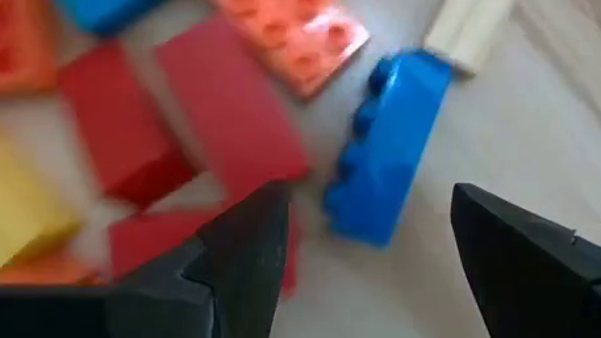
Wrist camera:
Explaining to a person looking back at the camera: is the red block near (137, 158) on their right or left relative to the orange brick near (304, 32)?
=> right
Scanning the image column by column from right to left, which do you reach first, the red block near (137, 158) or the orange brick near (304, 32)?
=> the orange brick
